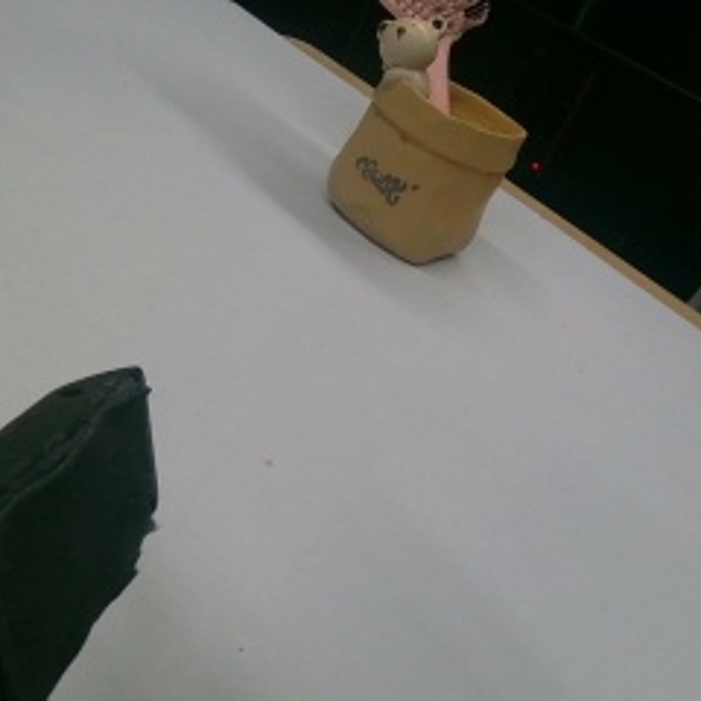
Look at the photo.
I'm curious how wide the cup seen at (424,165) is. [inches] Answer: About 3.0 inches.
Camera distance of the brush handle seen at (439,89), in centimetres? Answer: Estimated at 32.2 centimetres.
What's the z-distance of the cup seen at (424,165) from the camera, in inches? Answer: 11.9 inches, roughly.
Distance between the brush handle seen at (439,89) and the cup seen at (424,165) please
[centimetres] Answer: approx 4.9 centimetres
